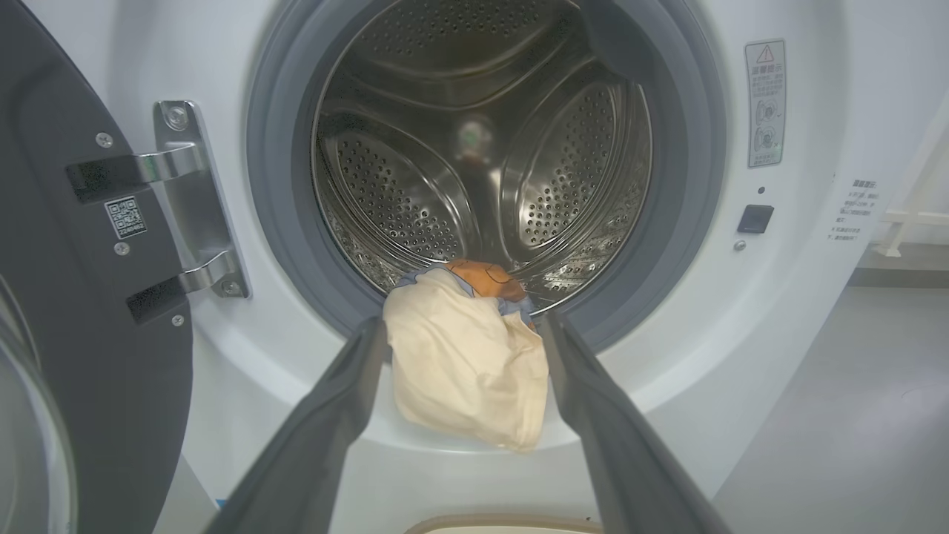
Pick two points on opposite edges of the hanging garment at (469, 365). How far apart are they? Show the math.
Physical size ≈ 18.9 cm
Opposite edges: (455, 259), (479, 439)
Apparent size = √((479 - 455)² + (439 - 259)²) = 182 px
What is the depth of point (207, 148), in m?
0.228
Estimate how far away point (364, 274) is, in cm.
37.7
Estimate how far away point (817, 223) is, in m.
0.261
